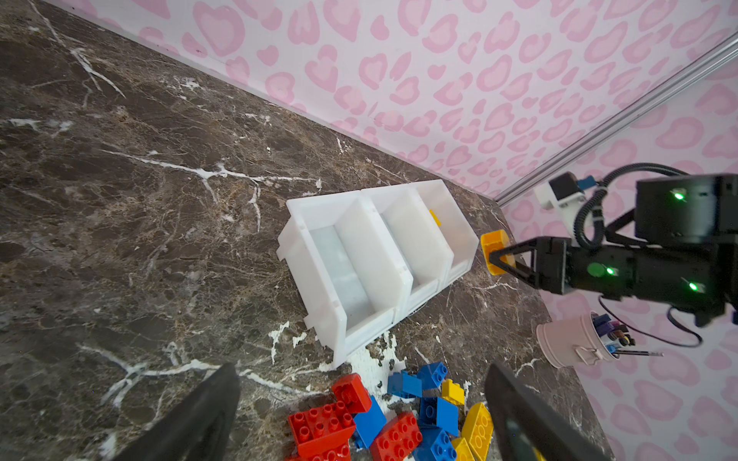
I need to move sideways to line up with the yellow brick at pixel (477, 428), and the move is 0.167 m right.
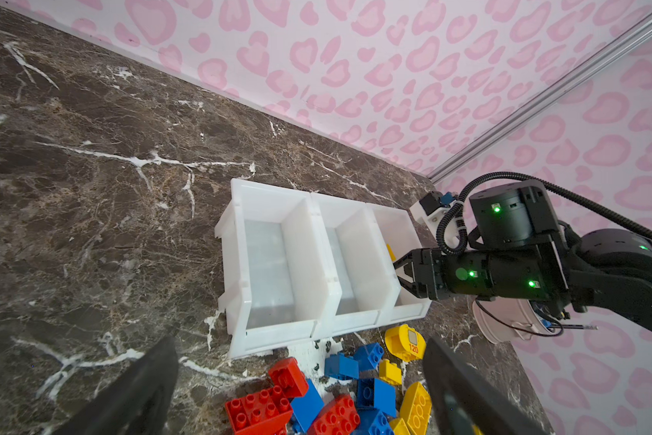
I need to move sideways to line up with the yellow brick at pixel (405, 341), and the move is 0.169 m right.
